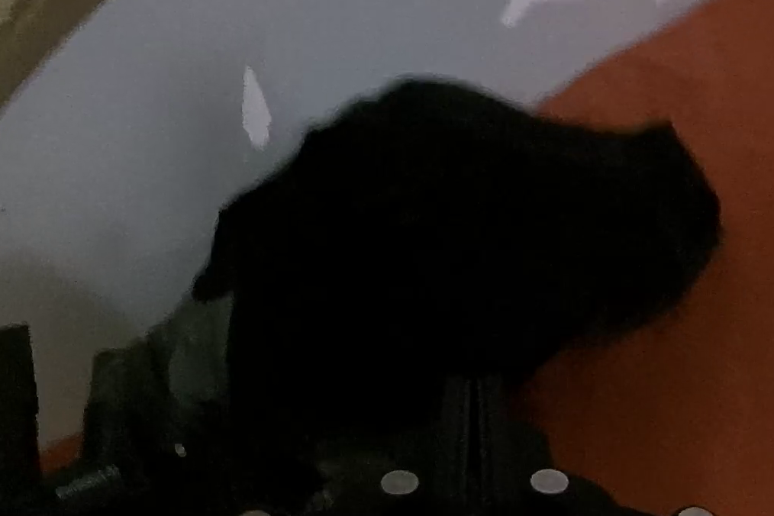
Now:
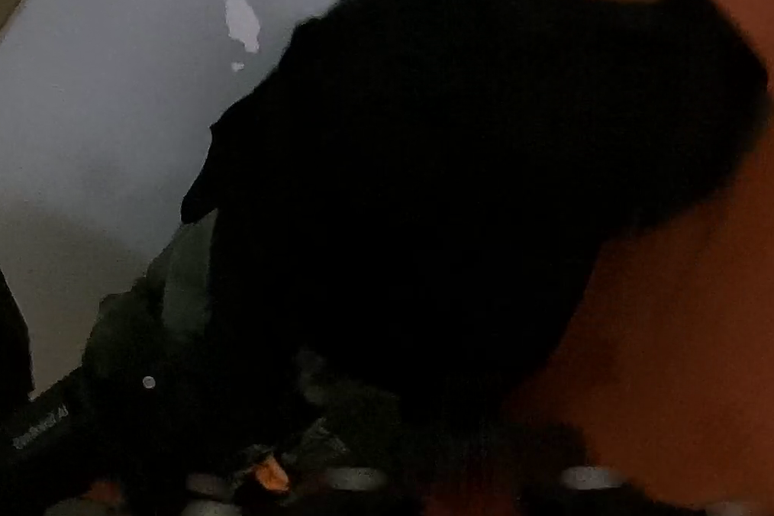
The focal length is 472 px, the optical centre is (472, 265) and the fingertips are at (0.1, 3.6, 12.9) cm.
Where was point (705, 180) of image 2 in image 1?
[661, 297]
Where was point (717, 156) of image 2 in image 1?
[673, 278]
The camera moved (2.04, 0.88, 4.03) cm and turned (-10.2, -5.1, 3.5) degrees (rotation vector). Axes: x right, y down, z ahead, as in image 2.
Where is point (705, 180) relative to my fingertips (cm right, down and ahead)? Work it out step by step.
Match in image 1: (661, 297)
Lens distortion: too large to triangulate
Estimated depth ≈ 19.9 cm
Right of the camera ≈ 10.9 cm
Down from the camera ≈ -4.0 cm
From the fingertips = (right, down, depth) − fingertips = (10.9, -4.0, 19.9) − (0.1, 3.6, 12.9) = (10.8, -7.6, 7.0) cm
Between the fingers? no
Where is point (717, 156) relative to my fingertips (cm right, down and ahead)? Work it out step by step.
Match in image 1: (673, 278)
Lens distortion: too large to triangulate
Estimated depth ≈ 19.6 cm
Right of the camera ≈ 11.5 cm
Down from the camera ≈ -5.1 cm
From the fingertips = (right, down, depth) − fingertips = (11.5, -5.1, 19.6) − (0.1, 3.6, 12.9) = (11.4, -8.7, 6.7) cm
Between the fingers? no
